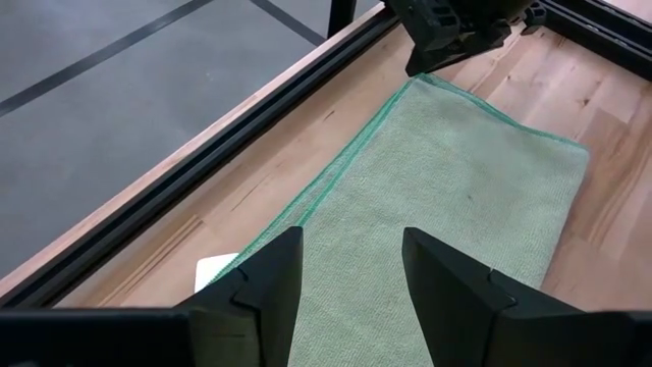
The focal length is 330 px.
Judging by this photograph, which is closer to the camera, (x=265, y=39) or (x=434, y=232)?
(x=434, y=232)

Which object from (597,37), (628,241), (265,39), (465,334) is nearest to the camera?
(465,334)

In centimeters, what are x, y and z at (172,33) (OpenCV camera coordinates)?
(-72.5, -71.3, 152.3)

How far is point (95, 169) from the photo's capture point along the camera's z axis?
1.174 meters

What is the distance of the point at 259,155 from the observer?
30.5 centimetres

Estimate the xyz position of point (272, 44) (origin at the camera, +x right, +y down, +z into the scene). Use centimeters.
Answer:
(-26.1, -66.4, 153.7)

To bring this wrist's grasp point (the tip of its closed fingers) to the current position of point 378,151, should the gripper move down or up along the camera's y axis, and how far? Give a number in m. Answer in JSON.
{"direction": "up", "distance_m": 0.052}

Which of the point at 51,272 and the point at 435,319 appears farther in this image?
the point at 51,272

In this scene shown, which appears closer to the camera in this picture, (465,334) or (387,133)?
(465,334)

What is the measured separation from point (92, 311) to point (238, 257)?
232 millimetres

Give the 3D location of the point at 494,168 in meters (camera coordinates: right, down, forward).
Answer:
(0.160, -0.017, 0.316)

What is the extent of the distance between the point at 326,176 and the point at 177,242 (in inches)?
5.29

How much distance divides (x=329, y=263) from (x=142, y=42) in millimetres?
1643

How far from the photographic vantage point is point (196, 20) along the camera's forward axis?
5.156ft

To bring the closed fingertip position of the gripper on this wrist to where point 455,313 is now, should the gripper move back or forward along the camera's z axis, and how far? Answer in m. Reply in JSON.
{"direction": "back", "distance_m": 0.038}

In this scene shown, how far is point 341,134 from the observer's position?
0.323 metres

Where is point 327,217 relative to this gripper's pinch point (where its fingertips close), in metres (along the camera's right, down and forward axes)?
(-0.011, 0.007, 0.171)

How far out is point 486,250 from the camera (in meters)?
0.278

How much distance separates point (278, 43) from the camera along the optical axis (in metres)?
1.544

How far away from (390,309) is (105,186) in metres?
1.226

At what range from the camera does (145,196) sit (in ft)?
0.852

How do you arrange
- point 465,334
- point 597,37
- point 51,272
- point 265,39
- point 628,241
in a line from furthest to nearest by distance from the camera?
point 265,39 → point 597,37 → point 628,241 → point 51,272 → point 465,334

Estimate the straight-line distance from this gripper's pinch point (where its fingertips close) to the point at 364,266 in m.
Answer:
0.162

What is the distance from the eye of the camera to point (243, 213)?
0.277 metres

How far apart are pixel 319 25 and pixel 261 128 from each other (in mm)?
1502

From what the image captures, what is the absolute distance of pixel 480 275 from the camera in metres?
0.072

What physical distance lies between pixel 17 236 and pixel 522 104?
141.1 cm
